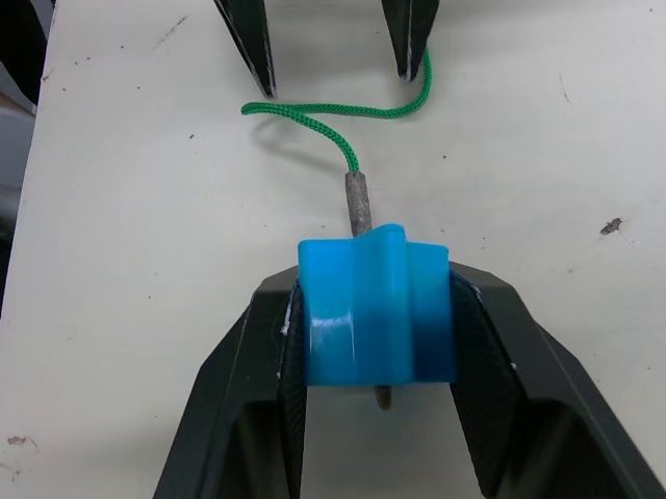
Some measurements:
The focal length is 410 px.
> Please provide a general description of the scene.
A black gripper holds a glossy blue block above a white surface marked with small dark specks. A green braided cord with a stiff grey end passes through or beneath the block. The dark tips of what appears to be another gripper are visible at the top of the view.
> Which is nearer to the camera, would you say: pixel (400, 147) or pixel (246, 324)?
pixel (246, 324)
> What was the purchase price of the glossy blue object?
The photo cannot show its price.
> what is distance of pixel (552, 79) to the camera
In mm, please.
125
> At what distance from the camera does pixel (559, 323) appear? In mm, please.
98
> In this picture, how far from the camera is the blue block at pixel (375, 308)? In mm, please.
79
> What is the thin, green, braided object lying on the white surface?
A cord or lace.
